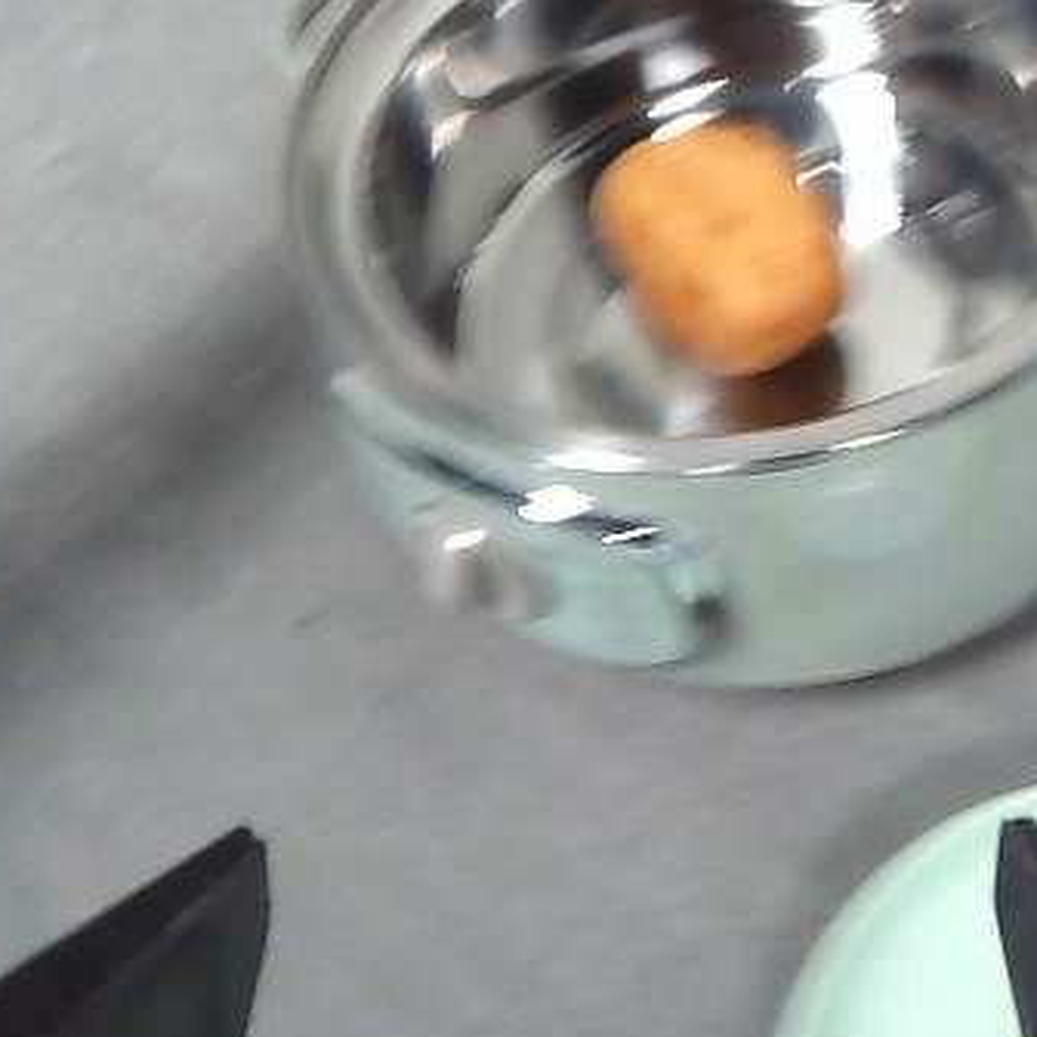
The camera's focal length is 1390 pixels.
If the robot kept only the left half of the image, would the orange-brown potato still be visible?

no

If you stood behind the camera looking the way it points, which hand would be on the side of the orange-brown potato: left or right?

right

